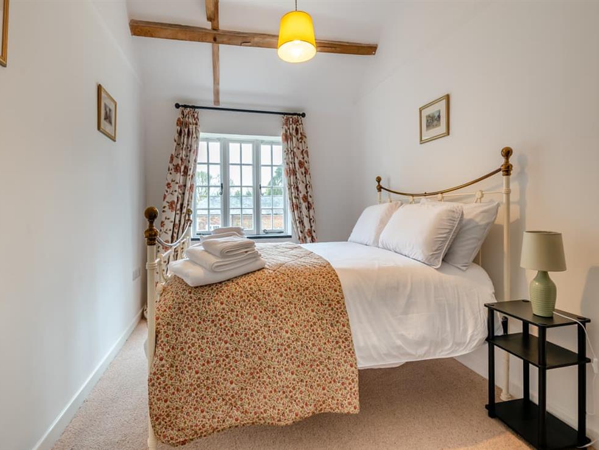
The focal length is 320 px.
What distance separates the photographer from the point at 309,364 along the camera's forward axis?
1.46 metres

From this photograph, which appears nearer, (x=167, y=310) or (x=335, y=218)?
(x=167, y=310)

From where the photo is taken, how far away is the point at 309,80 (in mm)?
3971

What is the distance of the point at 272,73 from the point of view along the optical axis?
3793 millimetres

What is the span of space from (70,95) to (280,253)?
5.04 ft

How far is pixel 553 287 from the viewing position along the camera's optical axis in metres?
1.52

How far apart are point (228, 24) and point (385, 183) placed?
89.9 inches

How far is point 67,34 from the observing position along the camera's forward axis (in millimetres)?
1821

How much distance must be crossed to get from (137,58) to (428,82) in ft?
9.46

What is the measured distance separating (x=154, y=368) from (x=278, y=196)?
3168 mm

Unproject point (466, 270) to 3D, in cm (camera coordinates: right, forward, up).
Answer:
(100, 193, -27)

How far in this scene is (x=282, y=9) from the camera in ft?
10.3

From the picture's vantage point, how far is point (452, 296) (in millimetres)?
1773

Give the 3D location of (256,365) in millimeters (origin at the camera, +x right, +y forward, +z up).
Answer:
(-187, 1399, -610)

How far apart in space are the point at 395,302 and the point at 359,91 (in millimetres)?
3256

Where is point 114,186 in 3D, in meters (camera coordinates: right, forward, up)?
(-1.49, 2.59, 0.31)

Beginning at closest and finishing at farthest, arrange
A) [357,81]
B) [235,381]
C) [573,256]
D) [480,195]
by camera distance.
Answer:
[235,381] < [573,256] < [480,195] < [357,81]

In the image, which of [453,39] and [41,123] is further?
[453,39]

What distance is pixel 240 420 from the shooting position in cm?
135

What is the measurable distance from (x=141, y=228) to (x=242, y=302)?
8.52 ft

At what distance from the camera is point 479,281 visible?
73.9 inches

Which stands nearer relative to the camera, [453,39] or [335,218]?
[453,39]

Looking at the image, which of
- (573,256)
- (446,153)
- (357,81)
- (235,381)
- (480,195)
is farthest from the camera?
(357,81)
